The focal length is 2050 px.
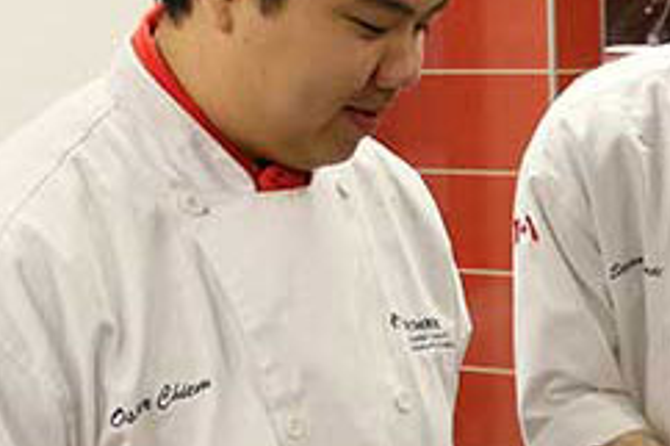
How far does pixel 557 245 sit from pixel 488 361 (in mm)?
1600

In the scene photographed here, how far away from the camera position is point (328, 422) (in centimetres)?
162

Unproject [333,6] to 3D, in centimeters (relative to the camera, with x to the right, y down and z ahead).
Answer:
(0, -16, 153)

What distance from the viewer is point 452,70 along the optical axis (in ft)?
13.1

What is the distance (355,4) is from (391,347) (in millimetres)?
334

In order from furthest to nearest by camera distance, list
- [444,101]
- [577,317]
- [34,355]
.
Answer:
[444,101] → [577,317] → [34,355]

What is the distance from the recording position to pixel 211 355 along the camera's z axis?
1584mm

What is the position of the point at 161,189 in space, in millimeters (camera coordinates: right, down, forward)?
(-134, -25, 1607)

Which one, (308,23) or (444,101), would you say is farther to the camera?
(444,101)

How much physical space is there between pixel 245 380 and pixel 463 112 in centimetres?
243

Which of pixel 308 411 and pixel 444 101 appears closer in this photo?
pixel 308 411

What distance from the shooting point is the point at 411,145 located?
4079 millimetres

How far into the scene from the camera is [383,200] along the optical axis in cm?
181

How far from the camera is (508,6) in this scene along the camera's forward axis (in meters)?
3.88

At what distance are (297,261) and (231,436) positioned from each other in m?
0.16

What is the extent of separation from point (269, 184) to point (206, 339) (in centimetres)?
15

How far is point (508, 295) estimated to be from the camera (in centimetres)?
398

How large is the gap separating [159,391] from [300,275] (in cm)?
17

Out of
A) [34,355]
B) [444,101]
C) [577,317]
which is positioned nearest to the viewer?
[34,355]

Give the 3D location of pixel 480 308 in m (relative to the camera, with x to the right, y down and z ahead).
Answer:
(0.29, 0.17, 4.02)

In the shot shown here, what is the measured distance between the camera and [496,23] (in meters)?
3.90

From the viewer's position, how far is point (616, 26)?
13.2 feet
